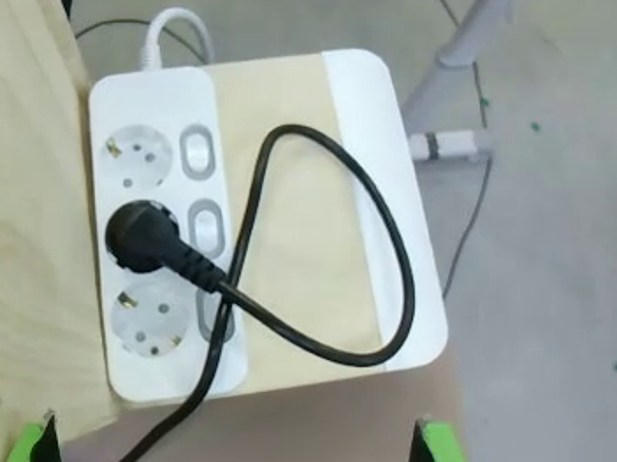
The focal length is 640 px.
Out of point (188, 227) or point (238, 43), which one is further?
point (238, 43)

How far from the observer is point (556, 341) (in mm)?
1386

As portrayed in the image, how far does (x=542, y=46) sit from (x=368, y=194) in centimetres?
143.1

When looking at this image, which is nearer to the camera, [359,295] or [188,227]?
[188,227]

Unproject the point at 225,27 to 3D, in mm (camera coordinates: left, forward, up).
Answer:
(185, 1449, 484)

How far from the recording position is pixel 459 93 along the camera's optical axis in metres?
1.495

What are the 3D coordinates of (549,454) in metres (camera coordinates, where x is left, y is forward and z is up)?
(-0.564, 1.326, -0.495)

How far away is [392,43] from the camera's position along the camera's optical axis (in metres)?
1.506

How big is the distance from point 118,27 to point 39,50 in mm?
1297

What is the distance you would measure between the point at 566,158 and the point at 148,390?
1.437 m

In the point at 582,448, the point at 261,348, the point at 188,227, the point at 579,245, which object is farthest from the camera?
the point at 579,245

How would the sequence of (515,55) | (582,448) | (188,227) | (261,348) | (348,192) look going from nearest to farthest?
(188,227) → (261,348) → (348,192) → (582,448) → (515,55)

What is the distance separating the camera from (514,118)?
1505mm

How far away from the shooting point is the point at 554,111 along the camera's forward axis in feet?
5.024

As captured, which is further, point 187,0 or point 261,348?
point 187,0

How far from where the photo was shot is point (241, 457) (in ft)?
1.237

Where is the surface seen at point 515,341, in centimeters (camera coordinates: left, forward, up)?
(-47.2, 137.3, -24.2)

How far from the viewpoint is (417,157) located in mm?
1400

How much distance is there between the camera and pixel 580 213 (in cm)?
147.2

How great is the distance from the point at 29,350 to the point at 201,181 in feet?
0.547

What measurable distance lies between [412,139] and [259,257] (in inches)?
43.40

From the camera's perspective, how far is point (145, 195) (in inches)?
12.39

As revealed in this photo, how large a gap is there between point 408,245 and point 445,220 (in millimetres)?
1077
